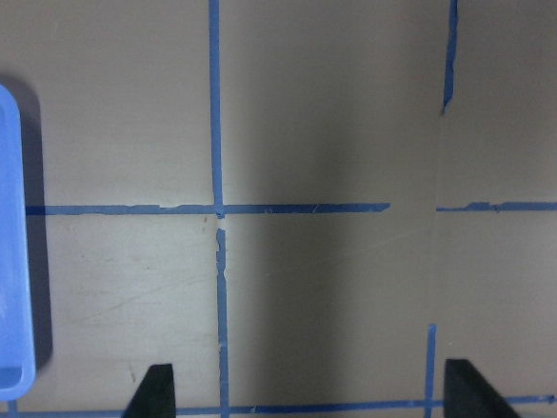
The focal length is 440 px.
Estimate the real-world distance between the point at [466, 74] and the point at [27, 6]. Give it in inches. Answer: Approximately 17.6 in.
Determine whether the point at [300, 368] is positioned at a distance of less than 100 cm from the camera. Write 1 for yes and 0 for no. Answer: 1
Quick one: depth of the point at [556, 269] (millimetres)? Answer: Roughly 508 mm.
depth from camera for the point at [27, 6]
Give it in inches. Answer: Looks like 16.8 in.
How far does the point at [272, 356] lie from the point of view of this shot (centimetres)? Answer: Roughly 50.1 cm.
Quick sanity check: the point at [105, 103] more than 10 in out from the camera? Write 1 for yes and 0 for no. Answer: 1
